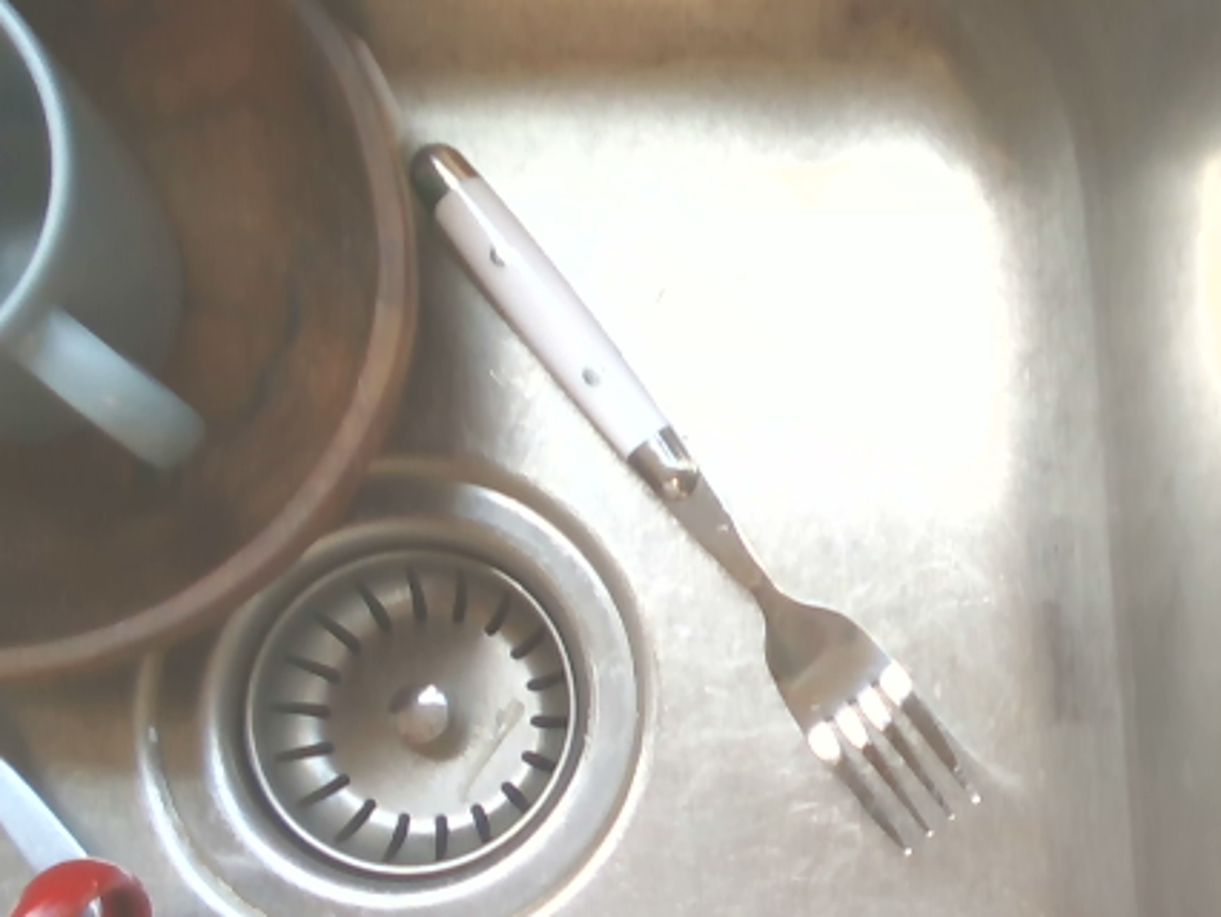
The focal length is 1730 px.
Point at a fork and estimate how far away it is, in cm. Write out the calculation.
Pixel: (864, 717)
Opposite edges: (461, 156), (933, 815)
Size in pixels = √((933 - 461)² + (815 - 156)²) = 811 px
Actual size ≈ 19.2 cm
Depth = focal length × actual size / size in pixels = 1730 × 19.2 / 811 = 41.0 cm
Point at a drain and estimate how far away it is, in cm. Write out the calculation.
Pixel: (411, 709)
Opposite edges: (257, 770), (565, 654)
Size in pixels = √((565 - 257)² + (770 - 654)²) = 329 px
Actual size ≈ 7.7 cm
Depth = focal length × actual size / size in pixels = 1730 × 7.7 / 329 = 40.5 cm
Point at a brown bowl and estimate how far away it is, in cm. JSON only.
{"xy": [61, 560], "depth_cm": 40.1}
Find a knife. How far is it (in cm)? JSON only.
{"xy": [41, 838], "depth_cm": 40.1}
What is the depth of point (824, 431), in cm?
41.2
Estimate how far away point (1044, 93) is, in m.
0.409
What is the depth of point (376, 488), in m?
0.416
